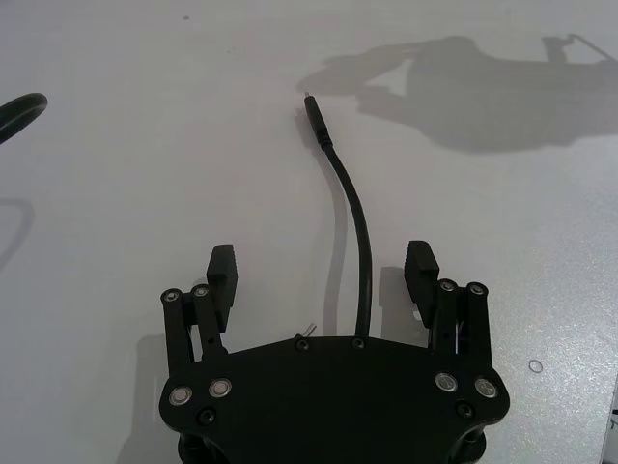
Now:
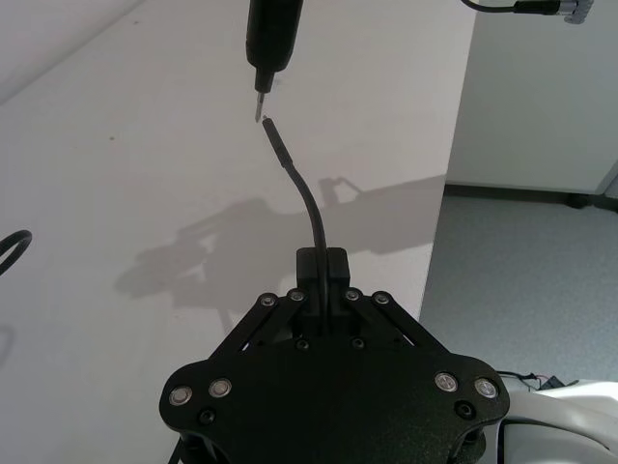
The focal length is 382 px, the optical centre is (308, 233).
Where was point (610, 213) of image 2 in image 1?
out of view
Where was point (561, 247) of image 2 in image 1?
out of view
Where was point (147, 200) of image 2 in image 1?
[227, 92]
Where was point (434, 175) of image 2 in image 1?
out of view
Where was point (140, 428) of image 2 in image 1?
hidden
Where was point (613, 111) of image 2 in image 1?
out of view
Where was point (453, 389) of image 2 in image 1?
on the gripper
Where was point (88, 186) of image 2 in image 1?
[159, 68]
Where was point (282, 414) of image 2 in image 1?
on the gripper
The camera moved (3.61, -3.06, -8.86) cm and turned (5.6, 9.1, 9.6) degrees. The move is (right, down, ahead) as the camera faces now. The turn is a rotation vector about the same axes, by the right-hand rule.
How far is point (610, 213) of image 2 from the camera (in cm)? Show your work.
Match in image 1: out of view, so can't triangulate
Estimated depth ≈ 127.8 cm
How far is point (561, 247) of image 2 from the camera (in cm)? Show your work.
Match in image 1: out of view, so can't triangulate
Estimated depth ≈ 120.2 cm
